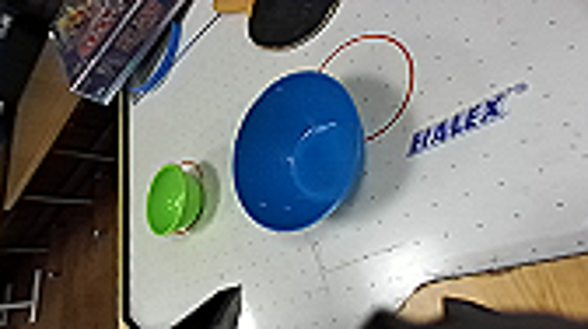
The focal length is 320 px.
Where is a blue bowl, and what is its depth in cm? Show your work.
Location: (295, 152)
Edges: (236, 150), (362, 150)
Span in pixels = 362 - 236 = 126 px
True span ≈ 13.9 cm
Distance from the camera = focal length * true span / span in pixels = 320 * 13.9 / 126 = 35.3 cm
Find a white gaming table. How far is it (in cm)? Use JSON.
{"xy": [495, 197], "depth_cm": 23.9}
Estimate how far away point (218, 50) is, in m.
0.537
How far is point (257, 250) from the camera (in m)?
0.395
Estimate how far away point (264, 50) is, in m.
0.455
